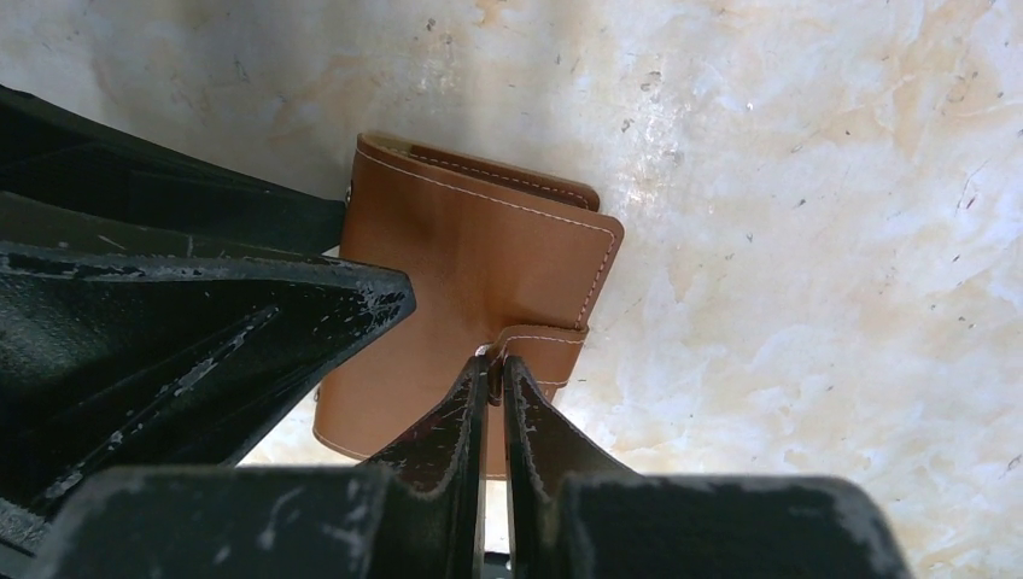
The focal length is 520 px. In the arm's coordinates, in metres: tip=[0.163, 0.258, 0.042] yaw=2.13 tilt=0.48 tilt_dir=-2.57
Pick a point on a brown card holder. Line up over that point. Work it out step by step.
Brown card holder: at (495, 234)
Going straight down, the gripper lands at: (498, 349)
Error right in the picture ~ -0.001 m
Error up in the picture ~ 0.036 m
Picture right, in the arm's axes = (cos(yaw), sin(yaw)) = (cos(2.13), sin(2.13)) = (-0.531, 0.848)
Picture up, in the arm's axes = (-sin(yaw), cos(yaw)) = (-0.848, -0.531)
Move = error right * picture right + error up * picture up = -0.001 * (-0.531, 0.848) + 0.036 * (-0.848, -0.531) = (-0.030, -0.020) m
New position = tip + move = (0.163, 0.258) + (-0.030, -0.020) = (0.133, 0.238) m
Distance to move = sqrt((-0.030)**2 + (-0.020)**2) = 0.036 m
Lined up before the move (within 0.02 m)? 0.036 >= 0.02, so no
